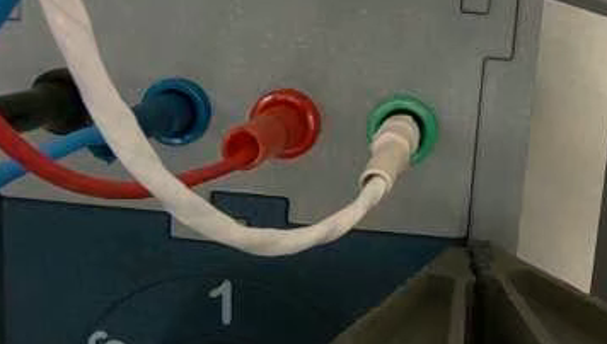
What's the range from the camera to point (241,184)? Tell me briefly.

Maybe 15.2 cm.

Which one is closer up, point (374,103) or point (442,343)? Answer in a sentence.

Point (442,343) is closer.

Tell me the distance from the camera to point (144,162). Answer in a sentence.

It's 6.6 cm away.

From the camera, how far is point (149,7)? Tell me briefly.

14.8 cm.

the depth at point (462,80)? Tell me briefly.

Close to 13.7 cm.

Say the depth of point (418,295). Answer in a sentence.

Its depth is about 10.7 cm.

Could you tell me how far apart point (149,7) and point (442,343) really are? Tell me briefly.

Somewhere around 9.1 cm.

